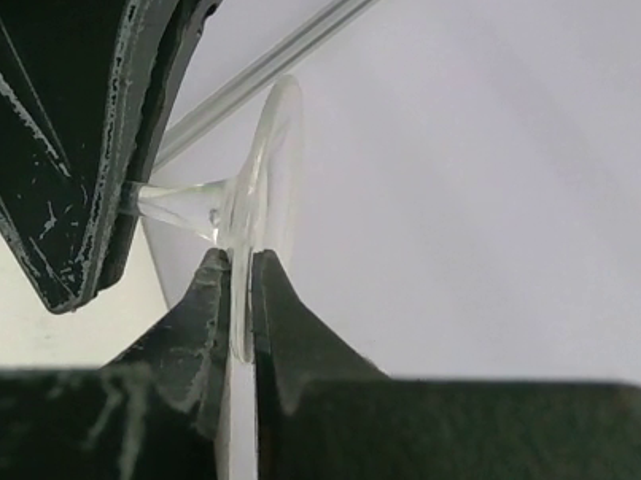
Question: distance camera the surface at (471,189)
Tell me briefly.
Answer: About 74.2 cm.

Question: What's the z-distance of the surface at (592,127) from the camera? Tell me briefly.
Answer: About 69.7 cm from the camera.

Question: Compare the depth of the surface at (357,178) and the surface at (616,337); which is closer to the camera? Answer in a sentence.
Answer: Pretty sure it's the surface at (616,337).

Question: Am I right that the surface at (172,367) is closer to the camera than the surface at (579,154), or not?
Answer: yes

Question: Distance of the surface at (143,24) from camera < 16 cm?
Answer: yes

